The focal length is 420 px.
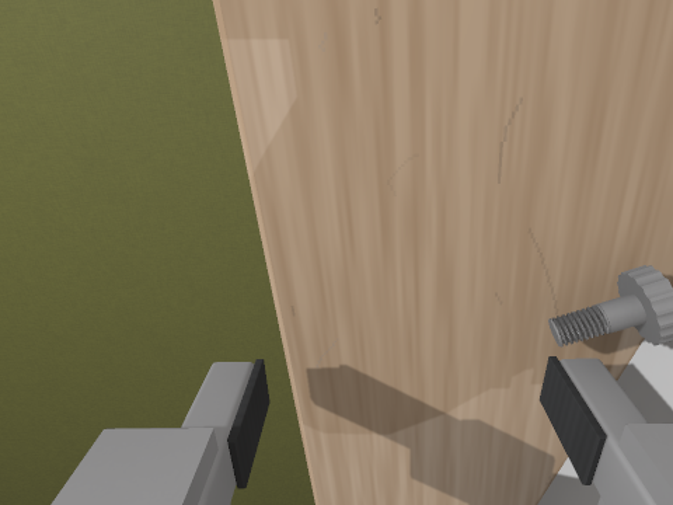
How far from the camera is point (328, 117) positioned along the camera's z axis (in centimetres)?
9.5

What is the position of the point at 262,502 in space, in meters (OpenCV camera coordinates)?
(-0.215, 0.744, 1.264)

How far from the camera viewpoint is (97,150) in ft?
2.680

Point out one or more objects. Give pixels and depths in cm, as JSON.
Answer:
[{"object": "bolt", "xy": [630, 310], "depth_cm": 9.7}]

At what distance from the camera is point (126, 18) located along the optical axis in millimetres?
712

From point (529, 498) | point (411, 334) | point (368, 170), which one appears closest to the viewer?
point (368, 170)

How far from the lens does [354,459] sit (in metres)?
0.146

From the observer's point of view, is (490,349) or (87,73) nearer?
(490,349)

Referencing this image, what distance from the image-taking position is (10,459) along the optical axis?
48.97 inches

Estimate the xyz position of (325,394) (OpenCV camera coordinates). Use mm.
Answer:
(-3, 45, 133)

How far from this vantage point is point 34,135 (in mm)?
814

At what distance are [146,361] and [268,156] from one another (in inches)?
42.44

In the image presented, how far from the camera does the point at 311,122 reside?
0.315ft

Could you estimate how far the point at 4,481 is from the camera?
129.2 cm

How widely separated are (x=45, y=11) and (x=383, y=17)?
866 mm

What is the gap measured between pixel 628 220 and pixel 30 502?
1.754m

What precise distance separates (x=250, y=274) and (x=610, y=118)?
2.824ft

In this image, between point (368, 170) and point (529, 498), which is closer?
point (368, 170)
